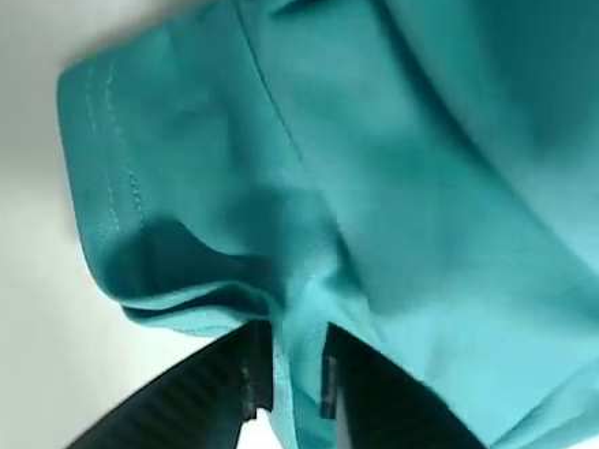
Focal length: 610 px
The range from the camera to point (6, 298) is 16.4 centimeters.
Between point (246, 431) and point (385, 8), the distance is 12.3 centimeters.
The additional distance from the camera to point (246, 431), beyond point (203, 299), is 3.6 centimeters.
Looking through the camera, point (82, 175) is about 13.8 centimeters away.
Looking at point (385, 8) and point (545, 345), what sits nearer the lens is point (385, 8).
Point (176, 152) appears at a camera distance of 13.4 centimeters.
